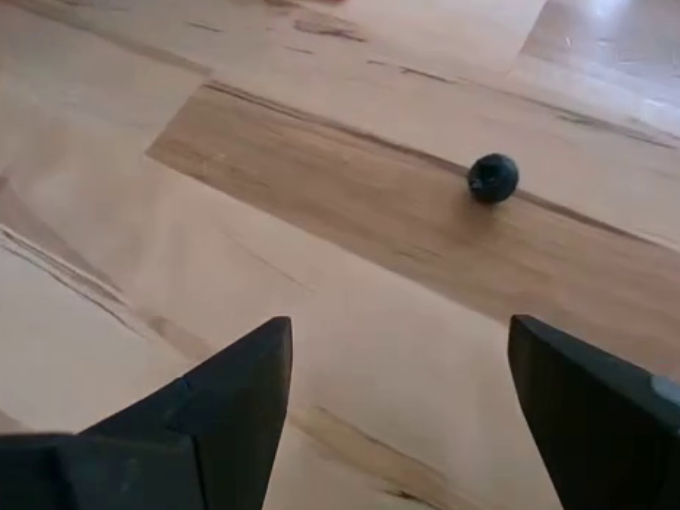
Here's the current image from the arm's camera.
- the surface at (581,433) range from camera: 0.074m.
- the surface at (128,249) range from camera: 0.152m.
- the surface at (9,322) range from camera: 0.146m.
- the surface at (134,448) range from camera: 0.047m.
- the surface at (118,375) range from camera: 0.136m.
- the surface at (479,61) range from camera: 0.170m.
